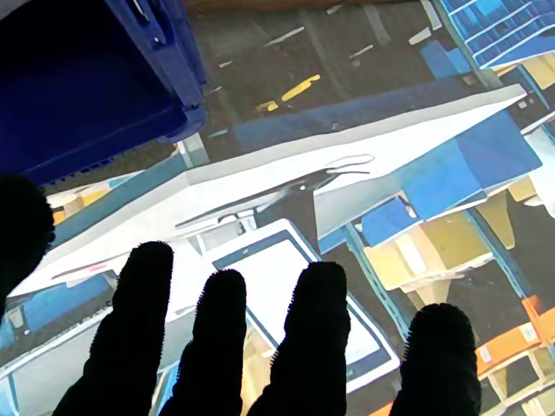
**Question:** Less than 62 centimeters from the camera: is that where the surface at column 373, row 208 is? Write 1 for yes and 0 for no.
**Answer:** 1

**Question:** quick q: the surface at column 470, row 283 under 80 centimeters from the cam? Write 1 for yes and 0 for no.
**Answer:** 1

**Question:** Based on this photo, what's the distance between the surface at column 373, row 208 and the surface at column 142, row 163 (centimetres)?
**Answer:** About 21.9 centimeters.

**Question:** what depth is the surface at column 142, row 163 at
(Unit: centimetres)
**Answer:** About 33.8 centimeters.

